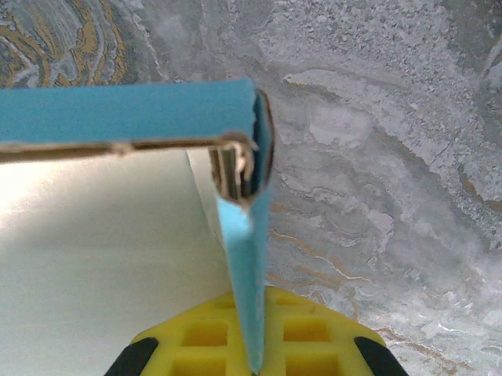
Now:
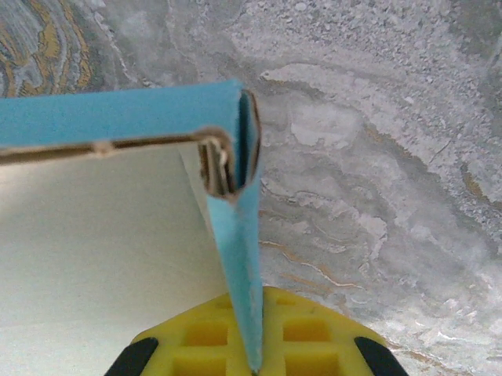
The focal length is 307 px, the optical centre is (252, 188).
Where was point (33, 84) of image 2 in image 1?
[68, 78]
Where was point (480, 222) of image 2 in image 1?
[475, 219]
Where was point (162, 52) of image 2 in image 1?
[194, 53]
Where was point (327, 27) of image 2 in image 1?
[344, 38]
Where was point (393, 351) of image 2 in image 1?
[397, 344]
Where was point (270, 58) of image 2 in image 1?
[292, 63]
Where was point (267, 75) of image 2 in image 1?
[289, 78]
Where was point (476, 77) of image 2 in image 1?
[470, 88]
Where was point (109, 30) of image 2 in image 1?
[145, 30]
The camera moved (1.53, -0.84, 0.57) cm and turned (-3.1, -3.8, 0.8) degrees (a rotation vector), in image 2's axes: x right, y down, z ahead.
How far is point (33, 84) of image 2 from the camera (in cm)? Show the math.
Same point in image 1: (68, 78)
Lens distortion: small
Corrected for the turn = (68, 78) rotated by (3.1, 3.8, -0.8) degrees = (90, 66)
Disparity in x = 90 - 33 = 57 px
Pixels from centre = 90 - 252 = -162 px
Depth = (focal length * move right - pixels from centre * move ahead) / disparity = (307 * 1.53 - (-162) * 0.57) / 57 = (469.71 - (-92.34)) / 57 = 562.05 / 57 = 9.9 cm
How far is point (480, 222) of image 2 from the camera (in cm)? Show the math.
Same point in image 1: (475, 219)
Lens distortion: small
Corrected for the turn = (475, 219) rotated by (3.1, 3.8, -0.8) degrees = (507, 200)
Disparity in x = 507 - 480 = 27 px
Pixels from centre = 507 - 252 = 255 px
Depth = (focal length * move right - pixels from centre * move ahead) / disparity = (307 * 1.53 - 255 * 0.57) / 27 = (469.71 - 145.35) / 27 = 324.36 / 27 = 12.0 cm
